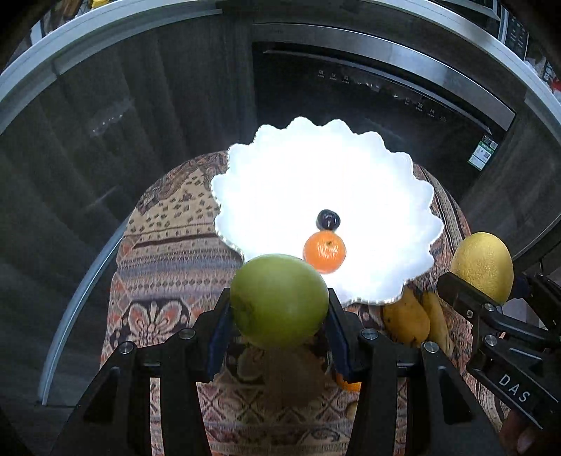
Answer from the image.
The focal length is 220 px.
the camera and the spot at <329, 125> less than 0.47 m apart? yep
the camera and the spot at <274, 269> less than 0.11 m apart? yep
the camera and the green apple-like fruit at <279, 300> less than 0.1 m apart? yep
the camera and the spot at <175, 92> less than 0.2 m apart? nope
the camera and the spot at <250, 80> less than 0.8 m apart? yep
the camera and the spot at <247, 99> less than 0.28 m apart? nope
